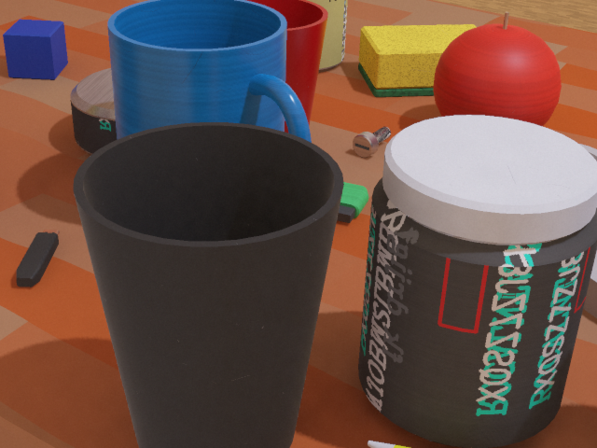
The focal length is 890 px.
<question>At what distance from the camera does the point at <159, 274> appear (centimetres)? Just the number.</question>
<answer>25.9</answer>
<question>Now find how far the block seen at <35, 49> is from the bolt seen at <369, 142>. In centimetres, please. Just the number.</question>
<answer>25.9</answer>
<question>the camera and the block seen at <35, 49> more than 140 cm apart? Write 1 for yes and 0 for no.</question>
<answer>0</answer>
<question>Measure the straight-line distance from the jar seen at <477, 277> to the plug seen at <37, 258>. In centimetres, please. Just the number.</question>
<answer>22.9</answer>
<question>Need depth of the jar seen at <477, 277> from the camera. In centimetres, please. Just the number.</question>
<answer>29.1</answer>
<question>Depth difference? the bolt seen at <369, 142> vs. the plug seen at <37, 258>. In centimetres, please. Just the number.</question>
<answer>11.3</answer>
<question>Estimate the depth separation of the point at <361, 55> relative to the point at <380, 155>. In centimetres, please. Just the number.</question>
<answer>11.4</answer>
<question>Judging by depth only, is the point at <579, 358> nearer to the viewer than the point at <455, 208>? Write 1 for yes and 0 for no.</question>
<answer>0</answer>
